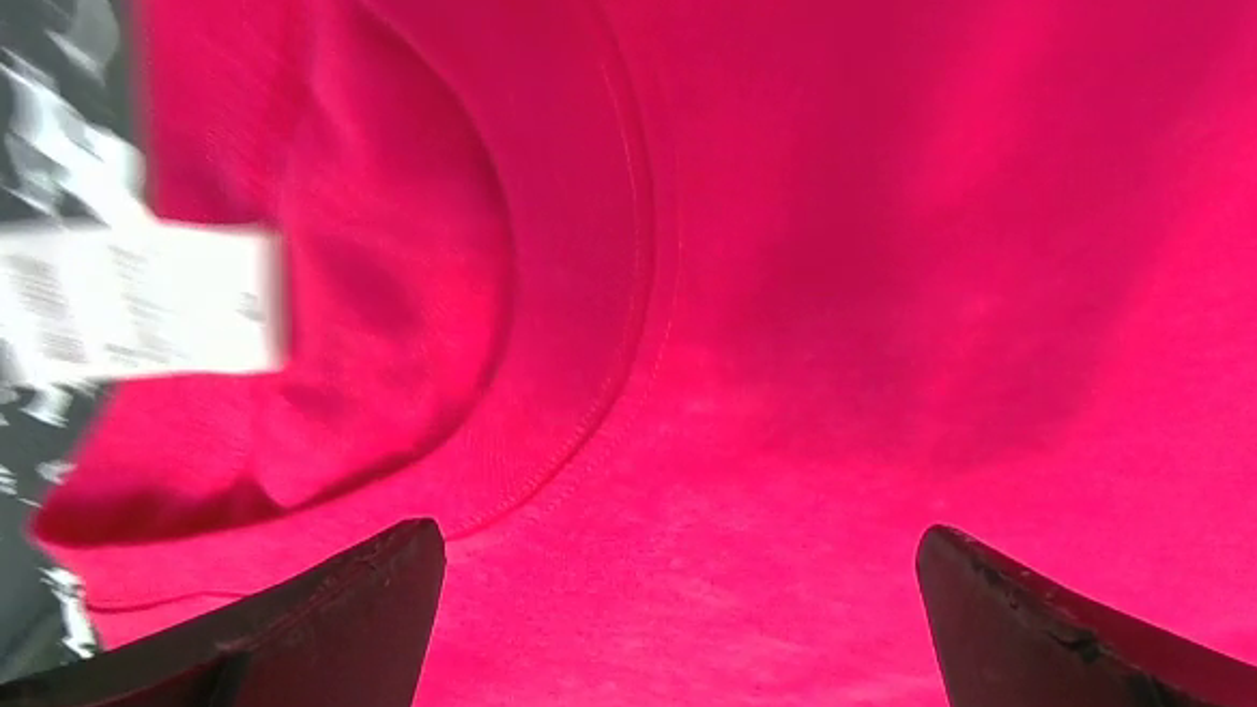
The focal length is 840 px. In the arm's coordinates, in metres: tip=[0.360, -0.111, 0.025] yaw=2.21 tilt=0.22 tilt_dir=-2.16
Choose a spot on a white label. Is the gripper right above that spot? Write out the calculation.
White label: pixel (153, 304)
Spot straight below the gripper: (685, 501)
Error right in the picture ≈ -0.095 m
Error up in the picture ≈ 0.035 m
Picture right, in the arm's axes = (cos(yaw), sin(yaw)) = (cos(2.21), sin(2.21)) = (-0.597, 0.803)
Picture up, in the arm's axes = (-sin(yaw), cos(yaw)) = (-0.803, -0.597)
Move = error right × picture right + error up × picture up = -0.095 × (-0.597, 0.803) + 0.035 × (-0.803, -0.597) = (0.029, -0.097) m
Target = tip + move = (0.360, -0.111) + (0.029, -0.097) = (0.389, -0.208) m
Length of the move = √(0.029² + (-0.097)²) = 0.101 m
Lined up (within 0.02 m)? 0.101 ≥ 0.02, so no
